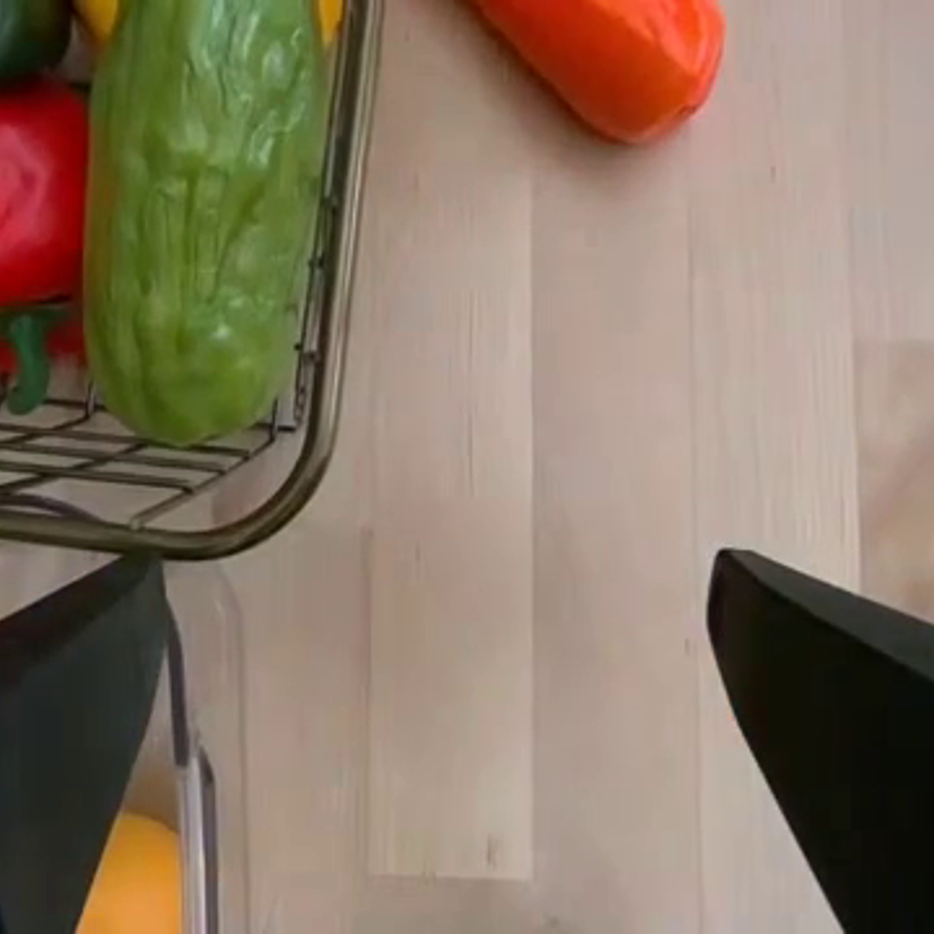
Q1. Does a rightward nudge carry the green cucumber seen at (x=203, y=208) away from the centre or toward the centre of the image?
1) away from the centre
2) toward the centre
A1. 2) toward the centre

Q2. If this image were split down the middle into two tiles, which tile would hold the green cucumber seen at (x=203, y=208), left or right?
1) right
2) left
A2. 2) left

